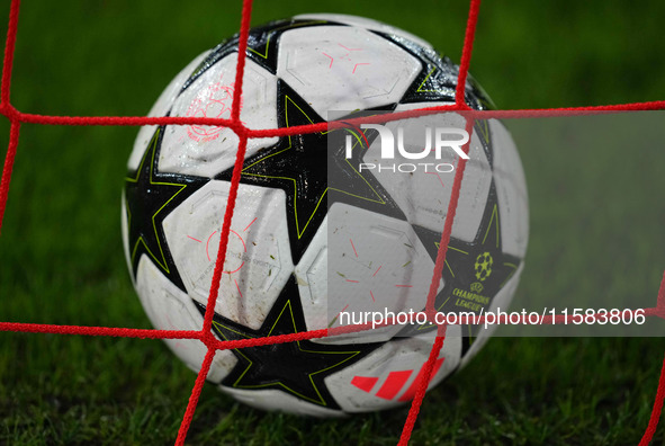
[request] Work out how far pixel (284, 61) is from the camera's viewpoint. Give it in cm. Round it.
[reply] 57 centimeters
[request] Are the camera and the soccer ball at (321, 214) separated by more than 34 centimeters? Yes or no?
[reply] yes
[request] Next, the distance between pixel (284, 61) and the soccer ball at (321, 214). Give it in cm. Round it.
[reply] 9 centimeters
